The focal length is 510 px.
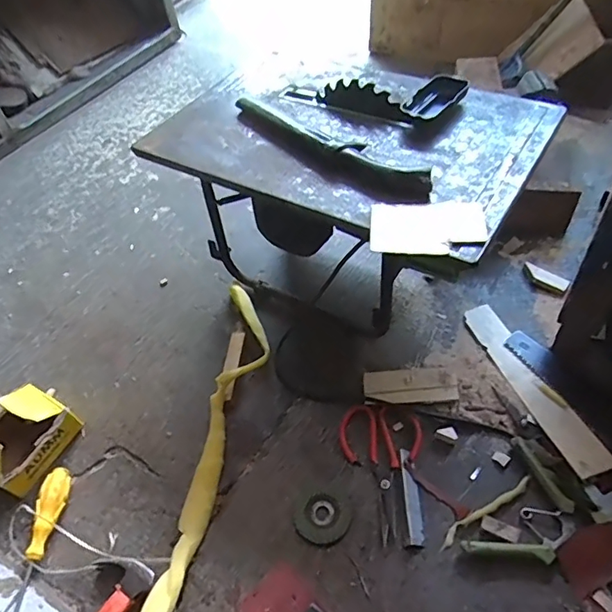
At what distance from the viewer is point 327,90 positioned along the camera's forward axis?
2.334ft

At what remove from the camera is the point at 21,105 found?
1.203m

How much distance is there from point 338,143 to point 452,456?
411mm

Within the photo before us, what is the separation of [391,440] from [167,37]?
124.4 centimetres

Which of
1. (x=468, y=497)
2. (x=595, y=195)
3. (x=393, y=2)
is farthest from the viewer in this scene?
(x=393, y=2)

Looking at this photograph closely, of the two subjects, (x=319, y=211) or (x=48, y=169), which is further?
(x=48, y=169)

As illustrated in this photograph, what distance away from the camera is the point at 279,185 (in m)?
0.610

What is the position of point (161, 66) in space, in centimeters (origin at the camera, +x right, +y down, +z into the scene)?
(-37.8, -62.7, 132.3)

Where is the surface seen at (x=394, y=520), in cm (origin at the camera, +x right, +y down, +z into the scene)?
(10.3, 24.8, 58.7)

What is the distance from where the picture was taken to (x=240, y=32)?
1.625 meters

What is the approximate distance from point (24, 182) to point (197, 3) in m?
1.148

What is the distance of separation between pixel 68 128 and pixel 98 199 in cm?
31.0

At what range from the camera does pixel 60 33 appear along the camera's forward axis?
4.100 feet

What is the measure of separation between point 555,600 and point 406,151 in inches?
20.78

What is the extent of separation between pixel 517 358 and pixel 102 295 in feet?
2.163

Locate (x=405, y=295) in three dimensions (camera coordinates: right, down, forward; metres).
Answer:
(0.157, -0.017, 0.795)

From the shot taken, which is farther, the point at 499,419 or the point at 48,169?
the point at 48,169

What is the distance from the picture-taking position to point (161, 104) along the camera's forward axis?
1213 mm

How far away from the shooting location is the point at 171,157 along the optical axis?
675 mm

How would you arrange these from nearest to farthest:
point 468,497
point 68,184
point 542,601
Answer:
1. point 542,601
2. point 468,497
3. point 68,184

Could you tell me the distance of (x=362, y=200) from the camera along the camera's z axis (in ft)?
1.891

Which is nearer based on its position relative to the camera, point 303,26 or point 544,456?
point 544,456

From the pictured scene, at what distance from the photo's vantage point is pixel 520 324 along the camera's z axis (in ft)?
2.453
